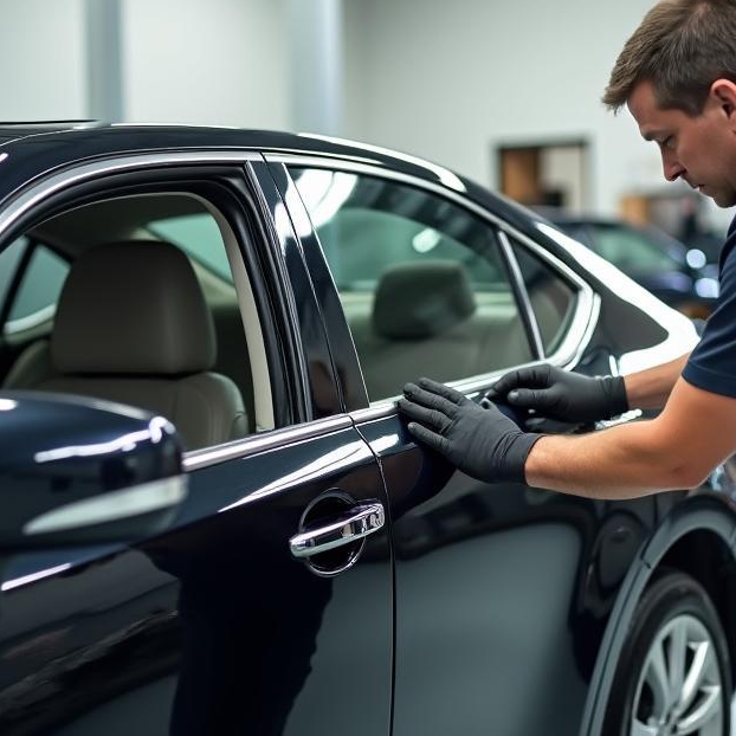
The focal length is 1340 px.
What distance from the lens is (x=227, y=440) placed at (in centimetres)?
182

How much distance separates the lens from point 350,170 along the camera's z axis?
212 centimetres

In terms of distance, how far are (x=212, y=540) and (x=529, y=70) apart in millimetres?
15936

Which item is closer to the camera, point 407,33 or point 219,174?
point 219,174

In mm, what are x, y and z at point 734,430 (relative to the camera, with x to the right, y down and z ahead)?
(460, 78, 1688)

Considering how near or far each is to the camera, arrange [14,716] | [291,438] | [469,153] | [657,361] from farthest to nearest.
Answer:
[469,153]
[657,361]
[291,438]
[14,716]

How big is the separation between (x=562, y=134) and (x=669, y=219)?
1.83 m

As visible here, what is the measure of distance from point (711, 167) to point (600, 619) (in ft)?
2.61

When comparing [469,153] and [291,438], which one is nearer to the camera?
[291,438]

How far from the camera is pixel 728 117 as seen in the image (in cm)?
178

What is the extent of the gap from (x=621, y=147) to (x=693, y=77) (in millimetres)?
14670

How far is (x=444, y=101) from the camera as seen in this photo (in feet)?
58.0

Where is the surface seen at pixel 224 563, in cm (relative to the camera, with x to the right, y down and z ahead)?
(-16, 22, 148)

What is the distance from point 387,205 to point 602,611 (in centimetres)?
77

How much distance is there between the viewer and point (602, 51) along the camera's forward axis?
16088 millimetres

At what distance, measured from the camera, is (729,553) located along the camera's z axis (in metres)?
2.66

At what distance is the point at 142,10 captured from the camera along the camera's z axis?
51.1ft

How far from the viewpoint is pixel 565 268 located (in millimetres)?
2514

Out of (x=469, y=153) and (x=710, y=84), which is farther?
(x=469, y=153)

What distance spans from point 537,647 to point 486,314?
70 cm

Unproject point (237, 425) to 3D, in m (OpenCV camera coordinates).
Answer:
(-0.19, 0.08, 1.94)

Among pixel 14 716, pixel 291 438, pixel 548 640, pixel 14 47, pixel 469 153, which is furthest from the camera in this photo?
pixel 469 153

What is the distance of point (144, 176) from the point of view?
1.73 m
